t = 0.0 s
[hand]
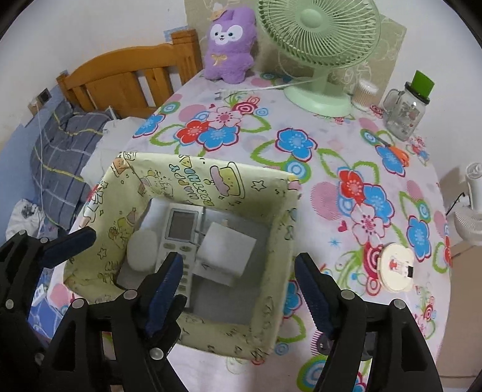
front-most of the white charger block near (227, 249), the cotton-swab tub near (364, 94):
white charger block
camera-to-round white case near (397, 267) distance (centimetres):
19
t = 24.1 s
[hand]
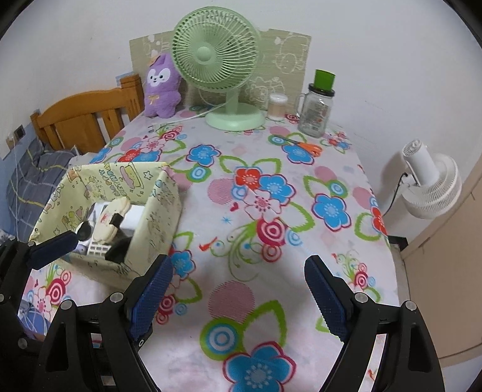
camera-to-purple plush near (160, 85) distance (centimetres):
48
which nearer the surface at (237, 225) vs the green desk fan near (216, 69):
surface at (237, 225)
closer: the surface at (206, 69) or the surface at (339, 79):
surface at (206, 69)
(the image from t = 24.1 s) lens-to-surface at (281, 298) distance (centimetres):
22
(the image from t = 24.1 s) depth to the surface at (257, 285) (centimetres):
23
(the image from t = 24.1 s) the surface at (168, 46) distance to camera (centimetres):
46
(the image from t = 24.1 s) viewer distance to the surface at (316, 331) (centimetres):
19
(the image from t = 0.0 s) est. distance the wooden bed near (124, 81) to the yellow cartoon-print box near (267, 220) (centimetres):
80
